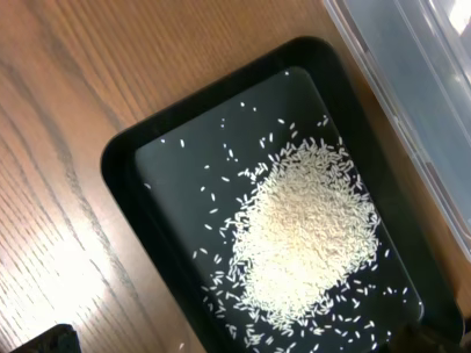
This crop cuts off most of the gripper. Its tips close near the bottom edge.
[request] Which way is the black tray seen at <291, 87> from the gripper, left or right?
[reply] It's right for the black tray seen at <291, 87>.
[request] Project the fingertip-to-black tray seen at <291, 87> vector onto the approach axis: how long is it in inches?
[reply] 9.5 inches from the fingertips.
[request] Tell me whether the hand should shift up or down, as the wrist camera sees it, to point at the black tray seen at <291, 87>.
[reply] Direction: up.
